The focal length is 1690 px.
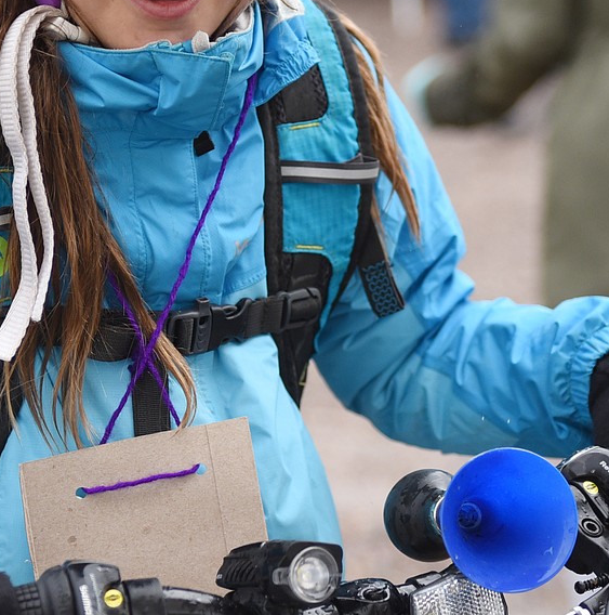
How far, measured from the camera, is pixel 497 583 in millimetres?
1718

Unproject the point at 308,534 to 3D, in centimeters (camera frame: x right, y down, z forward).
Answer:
(0, 28, 210)

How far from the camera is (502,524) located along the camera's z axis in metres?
1.72

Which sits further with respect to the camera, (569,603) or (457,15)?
(457,15)

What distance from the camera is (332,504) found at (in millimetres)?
2237

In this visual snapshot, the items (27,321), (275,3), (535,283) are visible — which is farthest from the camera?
(535,283)

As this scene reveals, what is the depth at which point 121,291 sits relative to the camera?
1.98 meters

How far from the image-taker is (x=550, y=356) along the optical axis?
2182mm

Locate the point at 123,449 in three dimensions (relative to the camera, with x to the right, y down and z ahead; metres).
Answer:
(-0.21, 0.16, 1.95)

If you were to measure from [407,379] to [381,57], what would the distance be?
0.45 meters

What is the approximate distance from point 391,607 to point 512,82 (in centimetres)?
291

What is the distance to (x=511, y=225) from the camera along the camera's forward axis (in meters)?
9.07

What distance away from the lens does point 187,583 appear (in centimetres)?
201

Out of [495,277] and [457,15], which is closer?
[495,277]

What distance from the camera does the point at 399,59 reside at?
1317 centimetres

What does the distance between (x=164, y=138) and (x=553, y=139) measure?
2.77 m

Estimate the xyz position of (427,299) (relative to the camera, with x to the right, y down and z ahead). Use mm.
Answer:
(167, -11, 2312)

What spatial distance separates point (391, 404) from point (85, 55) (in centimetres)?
71

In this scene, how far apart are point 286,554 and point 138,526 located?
11.5 inches

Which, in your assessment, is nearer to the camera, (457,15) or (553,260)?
(553,260)

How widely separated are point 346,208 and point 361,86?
0.56 feet

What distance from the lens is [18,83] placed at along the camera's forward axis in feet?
6.20

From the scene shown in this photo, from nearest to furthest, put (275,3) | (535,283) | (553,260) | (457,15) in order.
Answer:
(275,3) < (553,260) < (535,283) < (457,15)
